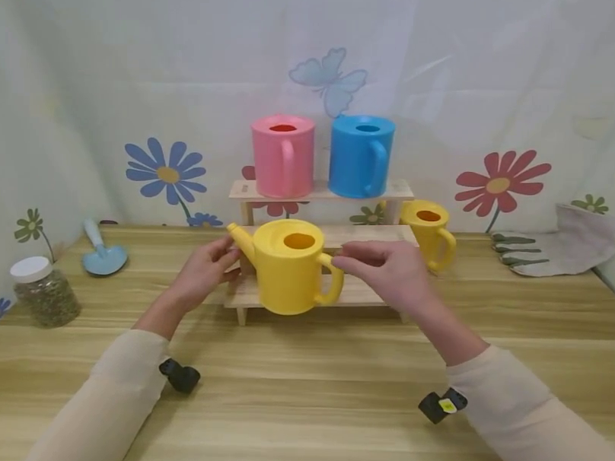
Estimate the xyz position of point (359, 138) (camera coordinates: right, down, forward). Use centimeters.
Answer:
(7.6, -14.8, 53.8)

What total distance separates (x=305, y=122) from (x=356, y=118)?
74 mm

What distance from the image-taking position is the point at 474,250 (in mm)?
734

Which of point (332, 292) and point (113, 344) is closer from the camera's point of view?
point (113, 344)

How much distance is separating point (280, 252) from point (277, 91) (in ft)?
1.060

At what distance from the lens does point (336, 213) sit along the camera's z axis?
0.787 meters

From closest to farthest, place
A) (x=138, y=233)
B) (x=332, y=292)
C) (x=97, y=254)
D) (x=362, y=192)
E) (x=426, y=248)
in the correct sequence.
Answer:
(x=332, y=292), (x=362, y=192), (x=426, y=248), (x=97, y=254), (x=138, y=233)

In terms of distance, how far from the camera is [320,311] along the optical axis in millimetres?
604

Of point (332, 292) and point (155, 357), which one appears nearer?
point (155, 357)

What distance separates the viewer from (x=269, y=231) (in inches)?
19.49

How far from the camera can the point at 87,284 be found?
2.175 ft

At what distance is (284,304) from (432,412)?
227 mm

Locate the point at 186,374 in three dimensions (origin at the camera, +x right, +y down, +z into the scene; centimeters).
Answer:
(-15.2, 19.9, 46.9)

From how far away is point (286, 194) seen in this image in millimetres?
546

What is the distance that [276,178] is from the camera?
0.539 m

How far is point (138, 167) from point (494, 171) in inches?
26.55

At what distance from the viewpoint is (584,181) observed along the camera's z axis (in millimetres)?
719

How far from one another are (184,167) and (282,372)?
1.474 ft

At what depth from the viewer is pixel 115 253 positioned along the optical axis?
28.19 inches

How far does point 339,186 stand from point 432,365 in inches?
12.11

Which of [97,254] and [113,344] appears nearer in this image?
[113,344]

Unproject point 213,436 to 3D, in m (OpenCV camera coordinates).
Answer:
(-0.107, 0.259, 0.429)

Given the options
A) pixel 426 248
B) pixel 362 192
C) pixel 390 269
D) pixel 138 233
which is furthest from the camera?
pixel 138 233
